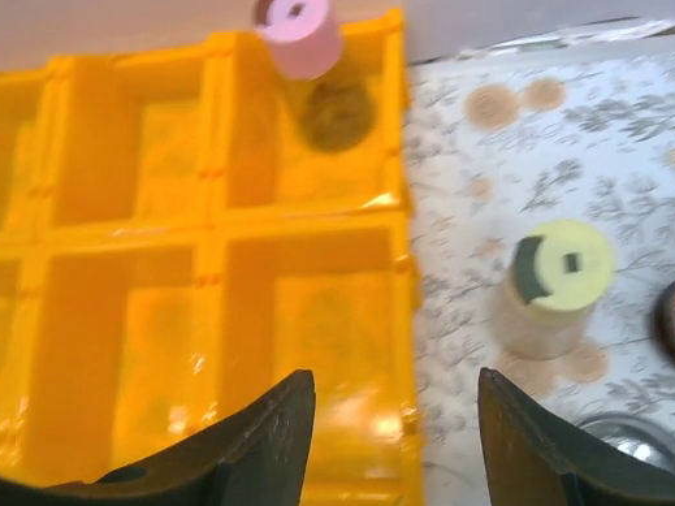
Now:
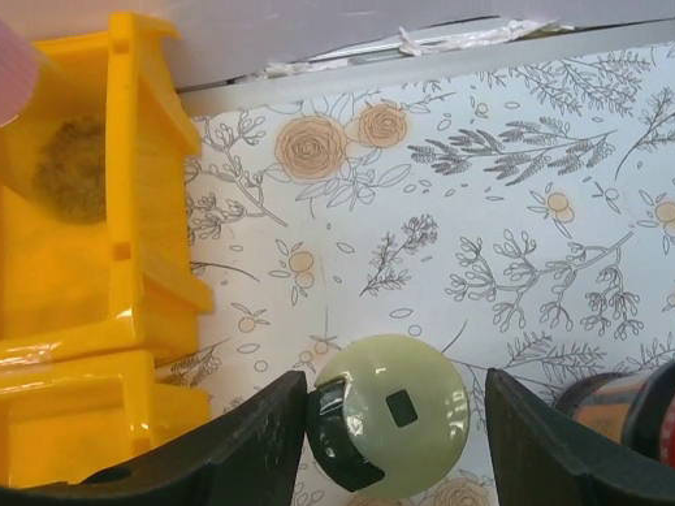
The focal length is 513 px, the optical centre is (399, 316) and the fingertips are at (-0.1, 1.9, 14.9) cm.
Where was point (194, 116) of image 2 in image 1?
[408, 84]
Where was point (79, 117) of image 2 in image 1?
[341, 80]
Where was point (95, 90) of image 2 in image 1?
[358, 61]
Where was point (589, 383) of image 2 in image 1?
out of view
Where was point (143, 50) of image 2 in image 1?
[401, 32]
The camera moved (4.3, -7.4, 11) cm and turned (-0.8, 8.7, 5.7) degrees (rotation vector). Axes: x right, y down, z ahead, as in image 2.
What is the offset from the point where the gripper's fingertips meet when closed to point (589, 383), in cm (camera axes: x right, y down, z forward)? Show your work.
In image 1: out of view, so can't triangulate
Depth by eye ≈ 22.4 cm
Right of the camera = (x - centre x) × depth / focal length = (589 - 399) × 22.4 / 513 = 8.3 cm
Down from the camera = (y - centre y) × depth / focal length = (383 - 316) × 22.4 / 513 = 2.9 cm
From the fingertips = (right, down, depth) - fingertips = (8.3, 2.9, 22.4) - (-0.1, 1.9, 14.9) = (8.4, 1.0, 7.5) cm
Between the fingers? no
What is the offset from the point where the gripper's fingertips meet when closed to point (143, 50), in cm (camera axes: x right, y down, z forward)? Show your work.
In image 1: (401, 32)
Lens distortion: small
Without the rotation = (401, 32) rotated by (0.8, -8.7, -5.7) degrees = (293, 23)
Shift in x = 293 - 143 = 150 px
Pixels from centre = 293 - 399 = -106 px
Depth = (focal length × move right - pixels from centre × move ahead) / shift = (513 × 4.3 - (-106) × 11) / 150 = (2205.9 - (-1166)) / 150 = 3371.9 / 150 = 22.5 cm
Right of the camera ≈ -11.4 cm
Down from the camera ≈ -11.9 cm
From the fingertips = (right, down, depth) - fingertips = (-11.4, -11.9, 22.5) - (-0.1, 1.9, 14.9) = (-11.3, -13.8, 7.6) cm
Between the fingers? no
